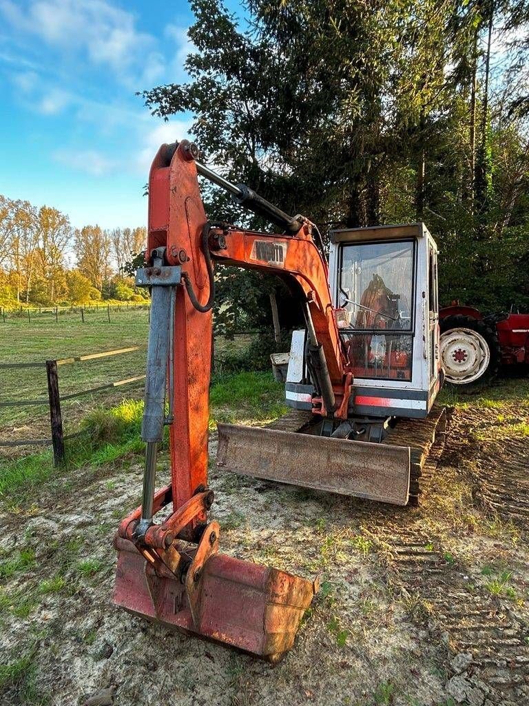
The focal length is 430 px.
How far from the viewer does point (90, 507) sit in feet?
13.4

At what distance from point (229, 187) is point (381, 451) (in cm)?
239

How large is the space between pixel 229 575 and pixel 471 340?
254 inches

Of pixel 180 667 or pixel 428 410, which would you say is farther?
pixel 428 410

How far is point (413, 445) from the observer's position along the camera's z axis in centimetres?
402

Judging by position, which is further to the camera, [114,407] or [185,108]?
[185,108]

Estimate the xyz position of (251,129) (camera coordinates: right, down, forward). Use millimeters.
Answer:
(-302, -5027, 9562)

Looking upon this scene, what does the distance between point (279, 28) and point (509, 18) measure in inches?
292

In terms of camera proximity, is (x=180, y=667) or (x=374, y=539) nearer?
(x=180, y=667)

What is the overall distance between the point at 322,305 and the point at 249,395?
4756 millimetres

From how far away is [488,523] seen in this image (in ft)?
11.8

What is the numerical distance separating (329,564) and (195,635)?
3.88 ft

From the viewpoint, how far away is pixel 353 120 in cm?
901

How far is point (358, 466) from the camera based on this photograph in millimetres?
3639

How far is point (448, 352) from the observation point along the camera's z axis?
295 inches

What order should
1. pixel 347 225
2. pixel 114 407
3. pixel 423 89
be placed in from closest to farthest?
pixel 114 407
pixel 423 89
pixel 347 225

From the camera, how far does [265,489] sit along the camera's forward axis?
170 inches

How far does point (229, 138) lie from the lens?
9.57m

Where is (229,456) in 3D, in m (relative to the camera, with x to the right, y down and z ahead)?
(-0.34, 1.01, 4.16)

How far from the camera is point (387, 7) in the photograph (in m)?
8.55

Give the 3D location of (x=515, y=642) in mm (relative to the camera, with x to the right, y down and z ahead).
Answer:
(1413, 1626, 2393)

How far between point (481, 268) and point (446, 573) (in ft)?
28.5

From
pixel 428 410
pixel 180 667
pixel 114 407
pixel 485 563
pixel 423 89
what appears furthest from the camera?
pixel 423 89
